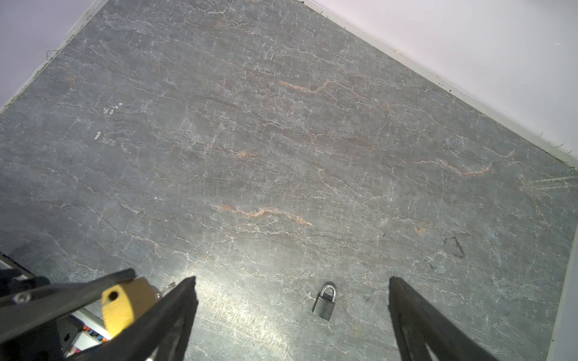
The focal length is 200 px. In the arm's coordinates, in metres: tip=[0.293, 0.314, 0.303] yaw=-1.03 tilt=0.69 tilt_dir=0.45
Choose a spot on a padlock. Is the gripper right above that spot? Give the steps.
Padlock: at (324, 306)
Going straight down, the gripper lands at: (278, 238)
Offset right in the image ≈ 0.081 m
Offset up in the image ≈ -0.106 m
Image right, in the arm's axes = (cos(yaw), sin(yaw)) = (cos(-1.03), sin(-1.03)) = (0.515, -0.857)
Image up, in the arm's axes = (-sin(yaw), cos(yaw)) = (0.857, 0.515)
Move = offset right · image right + offset up · image up = 0.081 · (0.515, -0.857) + (-0.106) · (0.857, 0.515) = (-0.049, -0.124) m
New position = tip + move = (0.293, 0.314) + (-0.049, -0.124) = (0.244, 0.190) m
Distance to move = √((-0.049)² + (-0.124)²) = 0.133 m
Lined up (within 0.02 m)? 0.133 ≥ 0.02, so no
